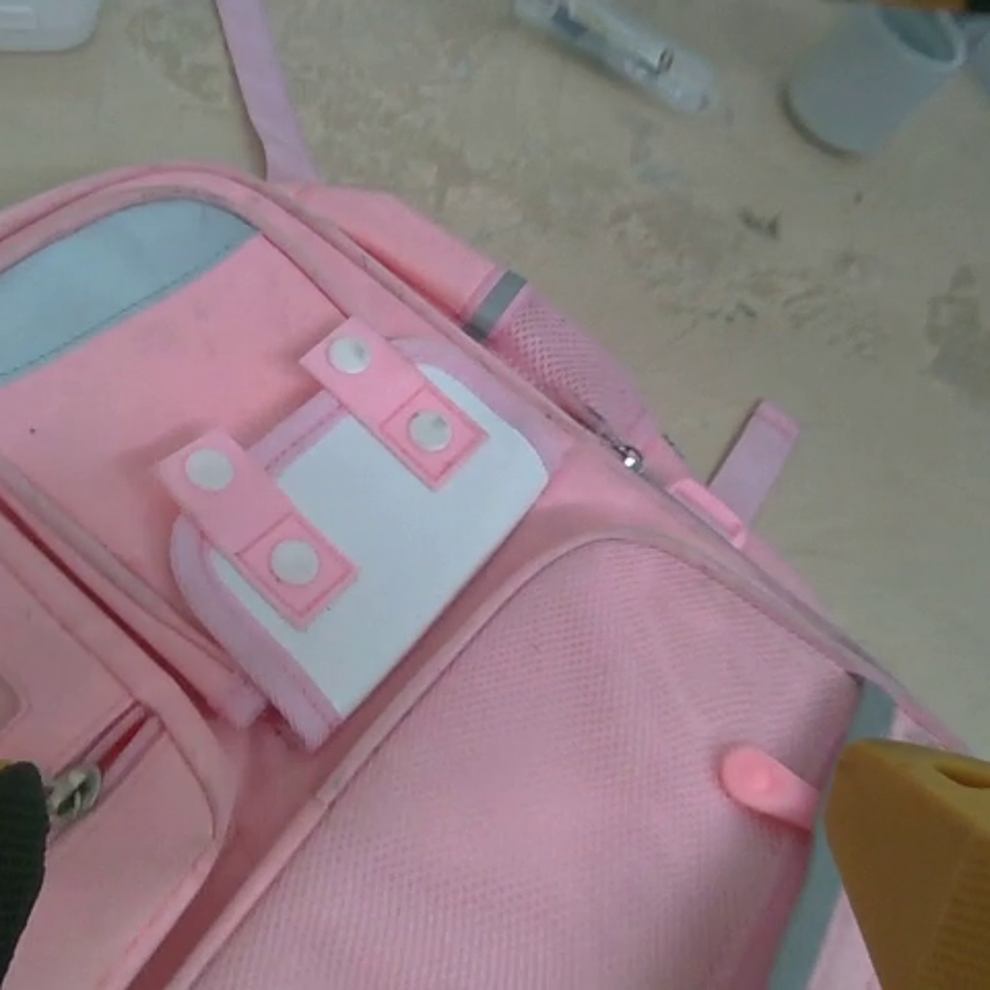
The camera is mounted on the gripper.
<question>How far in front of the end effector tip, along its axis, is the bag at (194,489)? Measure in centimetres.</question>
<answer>11.5</answer>
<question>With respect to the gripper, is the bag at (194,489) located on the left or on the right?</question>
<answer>left</answer>
